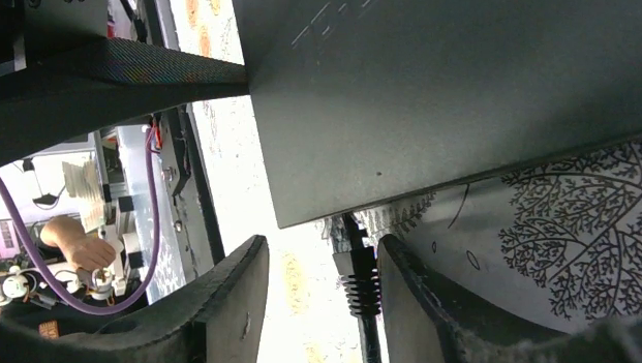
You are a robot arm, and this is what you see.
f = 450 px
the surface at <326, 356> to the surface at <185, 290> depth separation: 4in
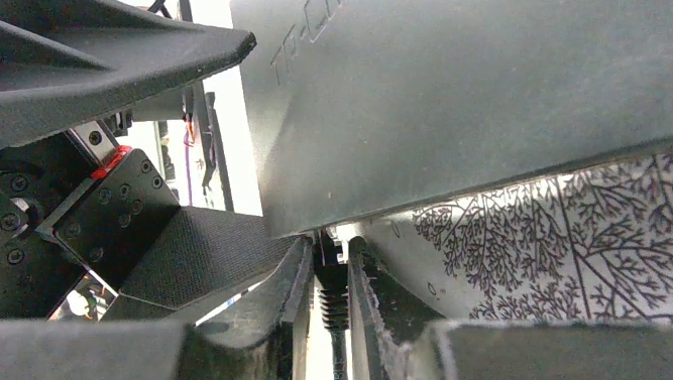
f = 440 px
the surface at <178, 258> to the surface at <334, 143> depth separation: 3in
